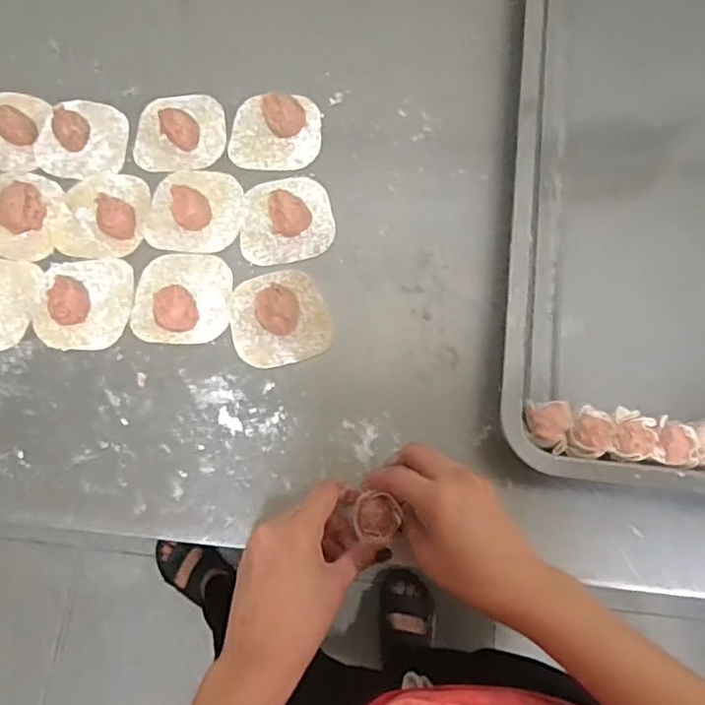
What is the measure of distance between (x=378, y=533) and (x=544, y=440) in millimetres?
134

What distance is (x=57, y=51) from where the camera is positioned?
1.904 feet

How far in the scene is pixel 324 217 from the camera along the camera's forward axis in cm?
53.1

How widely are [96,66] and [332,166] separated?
0.794 ft

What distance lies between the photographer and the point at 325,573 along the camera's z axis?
392 mm

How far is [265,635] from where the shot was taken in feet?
1.174

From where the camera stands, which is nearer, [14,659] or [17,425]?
[17,425]

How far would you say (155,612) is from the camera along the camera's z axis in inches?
46.51

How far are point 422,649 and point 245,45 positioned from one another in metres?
0.961

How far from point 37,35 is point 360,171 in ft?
1.085

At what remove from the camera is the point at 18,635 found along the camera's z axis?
1.119 meters

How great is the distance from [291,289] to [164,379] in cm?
12.2

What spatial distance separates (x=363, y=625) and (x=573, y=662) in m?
0.865

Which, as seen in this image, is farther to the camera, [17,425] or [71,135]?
[71,135]

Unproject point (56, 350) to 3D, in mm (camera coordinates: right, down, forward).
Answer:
(-235, -2, 499)

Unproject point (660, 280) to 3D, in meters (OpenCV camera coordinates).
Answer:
(0.268, -0.063, 0.547)

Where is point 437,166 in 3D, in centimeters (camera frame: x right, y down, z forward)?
(7.4, -16.1, 54.4)

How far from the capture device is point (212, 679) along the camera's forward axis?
355mm

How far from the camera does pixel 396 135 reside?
0.555m

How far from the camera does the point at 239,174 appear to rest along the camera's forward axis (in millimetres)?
545

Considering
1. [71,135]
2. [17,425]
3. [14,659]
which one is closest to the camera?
[17,425]

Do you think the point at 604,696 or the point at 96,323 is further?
the point at 96,323

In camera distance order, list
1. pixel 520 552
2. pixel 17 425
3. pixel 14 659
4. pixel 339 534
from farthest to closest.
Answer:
pixel 14 659 > pixel 17 425 > pixel 339 534 > pixel 520 552
